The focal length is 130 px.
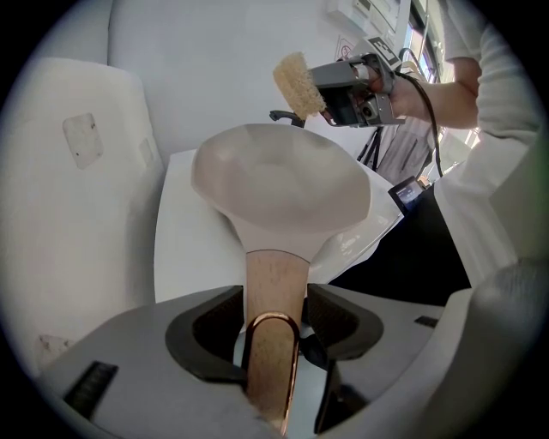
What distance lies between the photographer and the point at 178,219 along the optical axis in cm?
17.2

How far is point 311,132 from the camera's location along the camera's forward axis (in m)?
0.274

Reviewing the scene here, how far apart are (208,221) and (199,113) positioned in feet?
1.057

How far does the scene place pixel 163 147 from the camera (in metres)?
0.268

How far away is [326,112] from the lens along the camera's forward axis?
0.163 metres

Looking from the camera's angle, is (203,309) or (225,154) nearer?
(203,309)

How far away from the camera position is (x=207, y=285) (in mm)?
131

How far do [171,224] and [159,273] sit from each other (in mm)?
74

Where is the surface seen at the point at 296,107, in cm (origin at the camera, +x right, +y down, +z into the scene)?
(2.9, -15.5, 14.1)

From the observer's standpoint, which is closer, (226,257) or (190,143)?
(226,257)

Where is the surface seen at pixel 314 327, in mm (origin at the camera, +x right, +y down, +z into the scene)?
(27, 73, 72)

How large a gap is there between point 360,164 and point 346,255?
0.506m

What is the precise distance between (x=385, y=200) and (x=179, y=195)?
0.547 m

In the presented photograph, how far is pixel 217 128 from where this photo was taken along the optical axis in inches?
12.30

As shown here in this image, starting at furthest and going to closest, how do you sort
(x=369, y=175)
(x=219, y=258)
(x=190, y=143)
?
(x=369, y=175), (x=190, y=143), (x=219, y=258)

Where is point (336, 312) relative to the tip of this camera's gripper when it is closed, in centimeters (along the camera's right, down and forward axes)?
(2.3, -0.7, -5.6)

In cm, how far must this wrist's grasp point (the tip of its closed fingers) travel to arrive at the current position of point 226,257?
8.3

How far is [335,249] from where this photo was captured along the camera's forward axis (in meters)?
0.204

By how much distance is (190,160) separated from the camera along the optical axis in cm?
26.7

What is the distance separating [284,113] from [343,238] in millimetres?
348

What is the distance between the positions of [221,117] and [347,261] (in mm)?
467

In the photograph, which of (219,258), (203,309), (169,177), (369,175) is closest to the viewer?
(203,309)

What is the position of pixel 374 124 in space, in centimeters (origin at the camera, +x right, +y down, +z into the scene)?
(17.3, -16.7, 15.9)

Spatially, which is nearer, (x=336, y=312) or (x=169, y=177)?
(x=336, y=312)

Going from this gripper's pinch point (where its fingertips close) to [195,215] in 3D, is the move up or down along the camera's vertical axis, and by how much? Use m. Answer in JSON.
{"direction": "up", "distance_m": 0.062}

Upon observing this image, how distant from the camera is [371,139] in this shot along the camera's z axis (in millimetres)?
573

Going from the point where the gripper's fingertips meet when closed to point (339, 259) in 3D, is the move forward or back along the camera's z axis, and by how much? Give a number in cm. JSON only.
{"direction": "forward", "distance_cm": 8.4}
